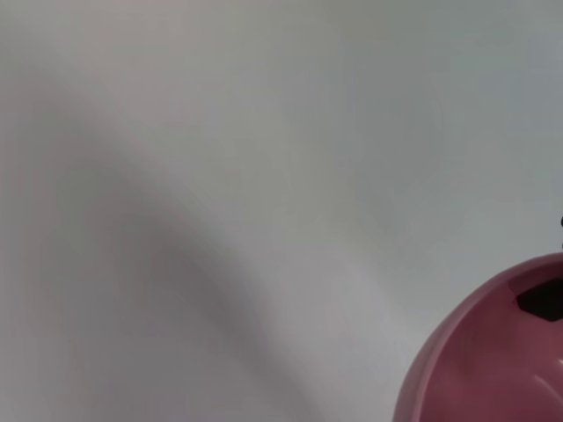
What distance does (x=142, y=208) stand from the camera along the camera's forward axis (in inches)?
11.61

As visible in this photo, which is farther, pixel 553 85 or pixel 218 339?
pixel 553 85

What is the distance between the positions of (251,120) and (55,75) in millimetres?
107

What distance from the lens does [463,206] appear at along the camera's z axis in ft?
1.136

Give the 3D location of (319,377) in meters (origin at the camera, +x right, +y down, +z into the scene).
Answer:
(0.022, 0.093, 0.313)

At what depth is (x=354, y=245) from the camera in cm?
32.5

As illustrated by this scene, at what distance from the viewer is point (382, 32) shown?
343mm

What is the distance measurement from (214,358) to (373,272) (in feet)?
0.351

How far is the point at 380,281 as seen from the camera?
0.327 m

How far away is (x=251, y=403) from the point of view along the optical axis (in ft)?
0.987

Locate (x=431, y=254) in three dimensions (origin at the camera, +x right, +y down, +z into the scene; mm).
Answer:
(94, 23, 337)

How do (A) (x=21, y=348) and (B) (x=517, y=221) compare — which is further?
(B) (x=517, y=221)

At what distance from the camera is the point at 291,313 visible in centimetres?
31.1

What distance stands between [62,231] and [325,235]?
0.145 meters

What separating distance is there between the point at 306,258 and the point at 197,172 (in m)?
0.080

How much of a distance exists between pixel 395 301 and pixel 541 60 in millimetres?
197

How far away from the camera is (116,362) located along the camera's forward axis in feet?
0.933

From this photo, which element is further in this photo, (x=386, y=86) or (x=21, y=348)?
(x=386, y=86)

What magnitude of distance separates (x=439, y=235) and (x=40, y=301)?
23.3 cm

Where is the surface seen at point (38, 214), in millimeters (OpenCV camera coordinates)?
(-126, -1, 281)

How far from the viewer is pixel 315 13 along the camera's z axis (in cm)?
33.2
